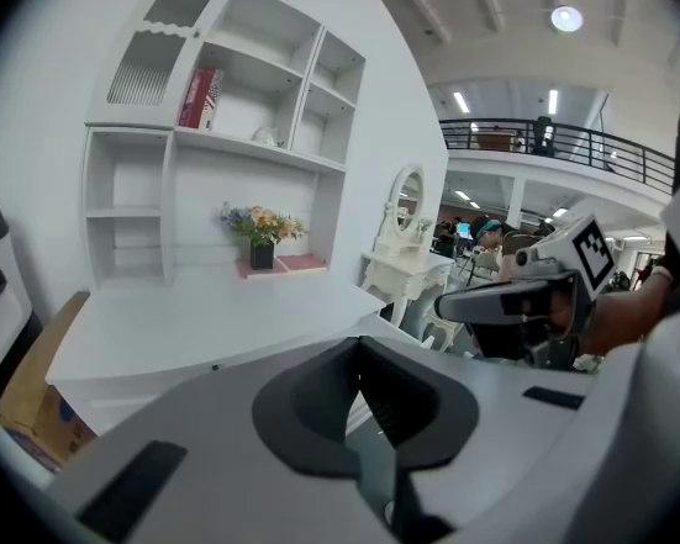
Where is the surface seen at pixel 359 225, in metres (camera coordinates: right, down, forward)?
(0.144, -0.348, 1.337)

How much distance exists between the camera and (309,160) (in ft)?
2.277

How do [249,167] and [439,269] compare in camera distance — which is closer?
[249,167]

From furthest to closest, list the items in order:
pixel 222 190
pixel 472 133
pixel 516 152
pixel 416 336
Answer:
pixel 472 133 > pixel 516 152 > pixel 416 336 > pixel 222 190

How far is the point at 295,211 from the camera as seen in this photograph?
978 mm

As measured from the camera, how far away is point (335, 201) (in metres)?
0.876

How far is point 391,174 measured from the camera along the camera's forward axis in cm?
135.8

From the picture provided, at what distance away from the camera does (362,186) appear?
1.208 meters

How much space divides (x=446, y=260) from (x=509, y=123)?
4000 millimetres

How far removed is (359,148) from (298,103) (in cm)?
63.1

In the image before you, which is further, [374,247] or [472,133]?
[472,133]

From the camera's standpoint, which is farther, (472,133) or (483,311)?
(472,133)

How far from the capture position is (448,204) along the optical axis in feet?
15.545

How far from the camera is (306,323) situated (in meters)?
0.544

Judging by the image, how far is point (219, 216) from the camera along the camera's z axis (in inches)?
29.43

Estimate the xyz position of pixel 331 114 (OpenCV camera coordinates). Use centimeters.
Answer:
(-6.3, -82.8, 78.0)

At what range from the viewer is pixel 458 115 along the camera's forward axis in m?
3.048

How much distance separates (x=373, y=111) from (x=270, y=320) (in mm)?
1397

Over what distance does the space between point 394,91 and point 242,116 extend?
1.194 meters

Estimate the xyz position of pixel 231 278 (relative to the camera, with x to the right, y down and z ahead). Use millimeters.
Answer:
(-439, 31, 707)

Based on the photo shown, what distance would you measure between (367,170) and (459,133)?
394.4 centimetres

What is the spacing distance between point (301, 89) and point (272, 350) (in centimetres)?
89.4

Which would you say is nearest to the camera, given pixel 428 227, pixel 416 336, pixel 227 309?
pixel 227 309
